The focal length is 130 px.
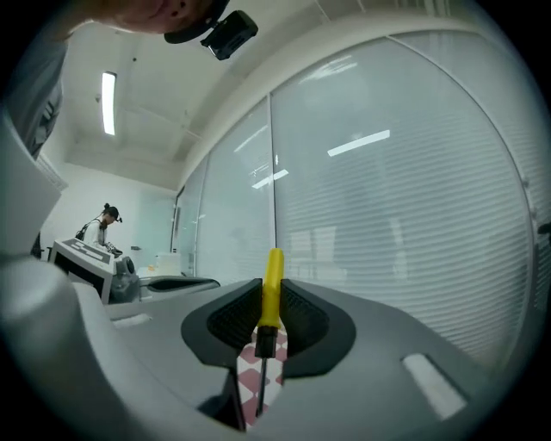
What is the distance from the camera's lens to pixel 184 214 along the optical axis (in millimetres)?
1802

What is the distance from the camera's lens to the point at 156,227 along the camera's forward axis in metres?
2.317

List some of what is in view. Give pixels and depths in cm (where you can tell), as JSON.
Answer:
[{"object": "person", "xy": [104, 225]}, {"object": "yellow handle", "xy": [273, 282], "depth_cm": 10.7}]

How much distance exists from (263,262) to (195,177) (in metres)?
1.779

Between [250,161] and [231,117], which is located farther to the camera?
[231,117]

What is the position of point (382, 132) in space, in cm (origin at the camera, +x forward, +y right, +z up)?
(34.0, 39.0, 30.9)

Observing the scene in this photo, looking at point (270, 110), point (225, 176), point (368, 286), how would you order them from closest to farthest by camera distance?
point (368, 286)
point (270, 110)
point (225, 176)

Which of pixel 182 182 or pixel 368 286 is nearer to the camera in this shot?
pixel 368 286

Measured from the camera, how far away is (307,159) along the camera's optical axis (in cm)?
53.9

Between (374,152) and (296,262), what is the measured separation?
0.497 meters

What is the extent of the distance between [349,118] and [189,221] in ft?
6.149

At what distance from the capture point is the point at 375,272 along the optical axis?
0.311 metres

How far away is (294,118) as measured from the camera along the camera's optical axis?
0.635m

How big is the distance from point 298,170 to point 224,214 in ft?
2.066

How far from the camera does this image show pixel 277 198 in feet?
2.014

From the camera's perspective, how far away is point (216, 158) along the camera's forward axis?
1.289 metres

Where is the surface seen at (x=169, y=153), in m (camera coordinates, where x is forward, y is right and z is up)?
(2.447, -2.578, 1.538)

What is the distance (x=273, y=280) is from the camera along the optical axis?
0.355ft
